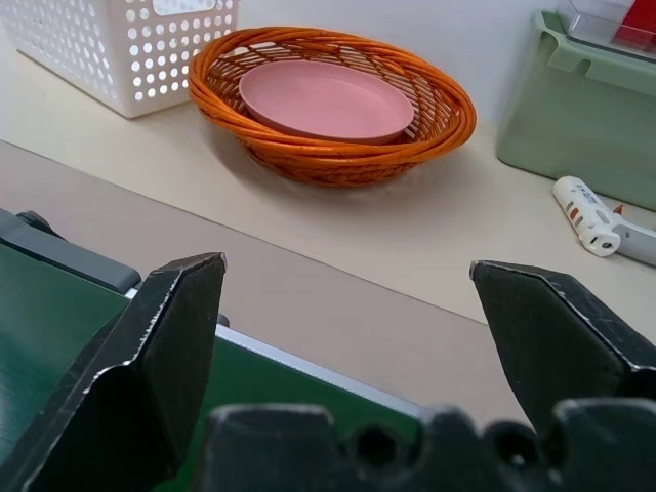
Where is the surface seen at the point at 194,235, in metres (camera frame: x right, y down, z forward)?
(-0.091, -0.006, 0.289)

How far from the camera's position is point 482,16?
47.2 cm

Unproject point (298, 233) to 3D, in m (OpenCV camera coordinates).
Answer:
(-0.018, -0.008, 0.309)

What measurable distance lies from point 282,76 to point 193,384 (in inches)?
17.23

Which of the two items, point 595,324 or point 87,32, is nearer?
point 595,324

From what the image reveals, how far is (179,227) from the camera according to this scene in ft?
0.962

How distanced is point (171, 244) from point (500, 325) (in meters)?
0.236

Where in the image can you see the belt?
[41,319]

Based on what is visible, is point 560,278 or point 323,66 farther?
point 323,66

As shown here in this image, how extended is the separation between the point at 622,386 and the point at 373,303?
21.2cm

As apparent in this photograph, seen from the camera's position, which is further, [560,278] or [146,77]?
[146,77]

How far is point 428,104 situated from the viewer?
436mm

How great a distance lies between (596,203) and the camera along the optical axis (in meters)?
0.376

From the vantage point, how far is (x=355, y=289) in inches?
10.91

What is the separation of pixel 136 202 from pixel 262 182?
0.102m

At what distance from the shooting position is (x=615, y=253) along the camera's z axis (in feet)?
1.196

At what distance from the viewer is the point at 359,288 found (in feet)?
0.914

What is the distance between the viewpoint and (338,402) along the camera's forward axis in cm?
14.1
